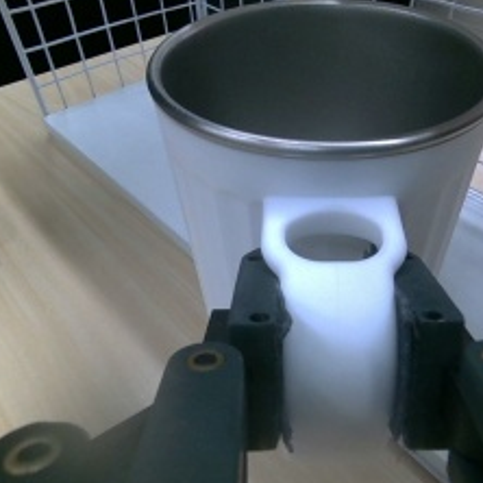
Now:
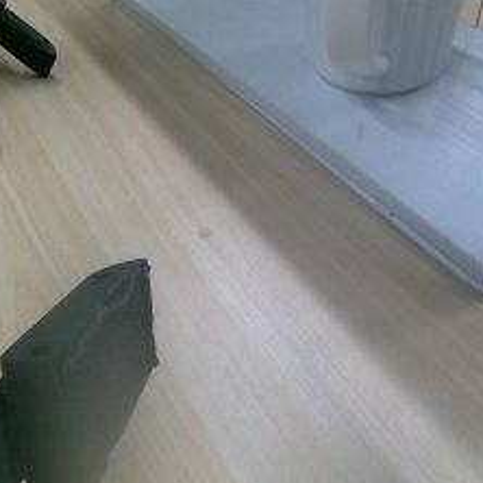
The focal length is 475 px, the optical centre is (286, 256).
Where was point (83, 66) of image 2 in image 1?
[21, 234]
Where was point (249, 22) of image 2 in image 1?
hidden
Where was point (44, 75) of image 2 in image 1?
out of view
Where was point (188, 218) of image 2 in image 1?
hidden
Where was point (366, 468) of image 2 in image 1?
out of view
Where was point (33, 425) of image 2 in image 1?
on the gripper
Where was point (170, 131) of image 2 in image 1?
[135, 330]
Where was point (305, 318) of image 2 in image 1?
out of view
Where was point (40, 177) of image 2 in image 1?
out of view
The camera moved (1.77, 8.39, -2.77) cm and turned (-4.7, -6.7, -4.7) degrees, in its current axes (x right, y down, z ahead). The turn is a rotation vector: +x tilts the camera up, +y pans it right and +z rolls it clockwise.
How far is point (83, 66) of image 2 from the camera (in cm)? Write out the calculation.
Match in image 1: (21, 234)
Lens distortion: small
Without the rotation = (21, 234) rotated by (4.7, 6.7, 4.7) degrees = (92, 179)
Shift in y = 179 − 66 = 113 px
Pixels from centre = 179 − 256 = -77 px
Depth = (focal length × move down − pixels from centre × move ahead) / shift = (475 × 8.39 − (-77) × (-2.77)) / 113 = (3985.25 − 213.29) / 113 = 3771.96 / 113 = 33.4 cm
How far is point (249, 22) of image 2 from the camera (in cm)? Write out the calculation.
Match in image 1: hidden, so can't triangulate
Depth ≈ 32.7 cm
